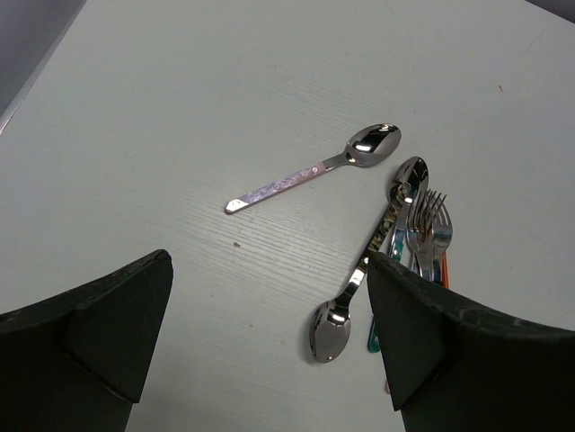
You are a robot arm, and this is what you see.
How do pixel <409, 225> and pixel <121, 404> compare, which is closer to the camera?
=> pixel <121, 404>
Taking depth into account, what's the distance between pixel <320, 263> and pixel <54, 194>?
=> 27 cm
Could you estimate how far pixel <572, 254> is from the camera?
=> 42 cm
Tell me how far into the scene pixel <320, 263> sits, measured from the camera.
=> 36 cm
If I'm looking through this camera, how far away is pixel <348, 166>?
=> 39 cm
